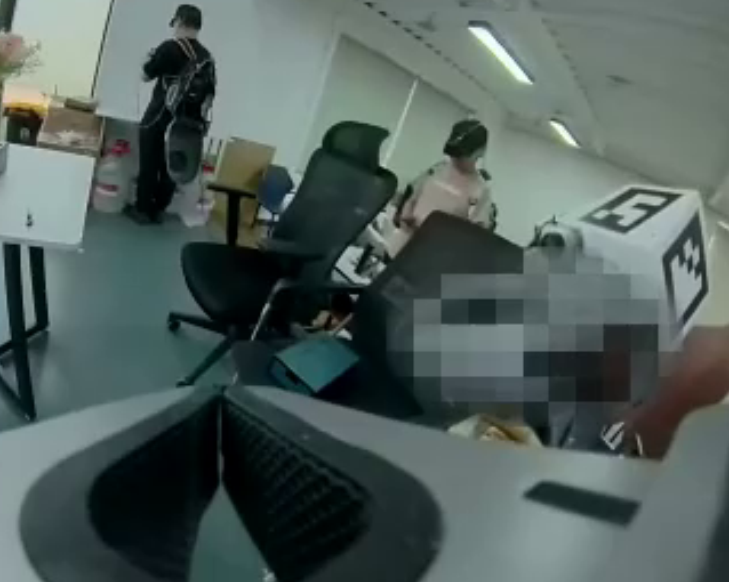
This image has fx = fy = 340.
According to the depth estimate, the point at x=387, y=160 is 5.00 meters from the camera.
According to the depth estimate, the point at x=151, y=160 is 2.03 meters from the camera.
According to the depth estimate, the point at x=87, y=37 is 1.90 meters from the camera.
